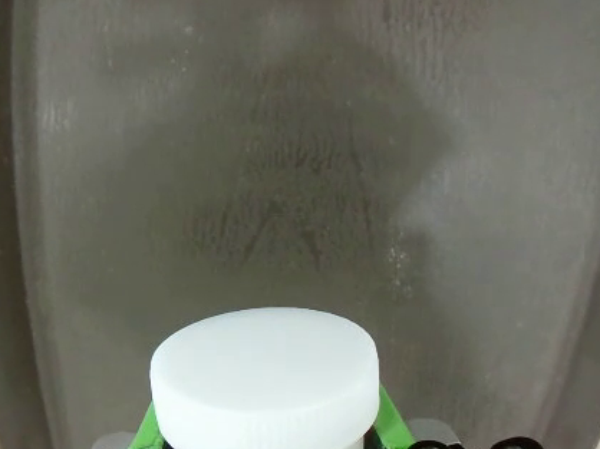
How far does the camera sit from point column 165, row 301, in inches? The depth is 8.0 in.
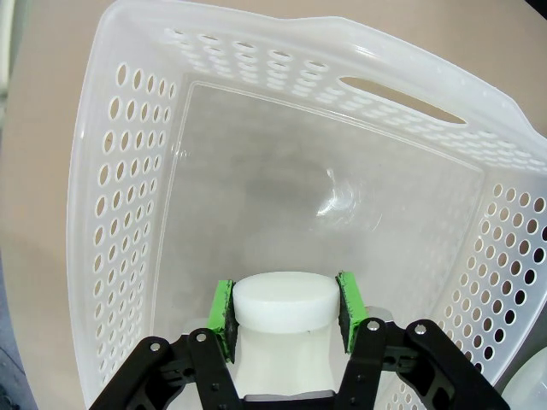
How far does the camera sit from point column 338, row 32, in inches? The depth is 3.0 in.
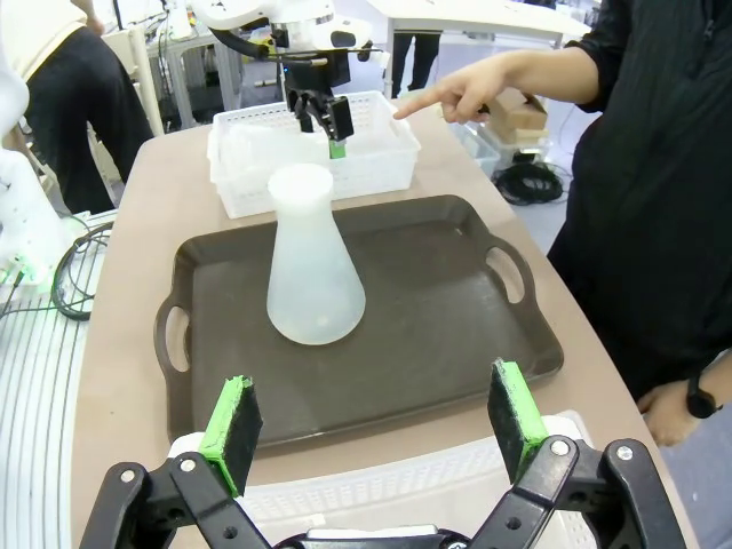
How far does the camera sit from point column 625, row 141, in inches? The depth is 15.6 in.
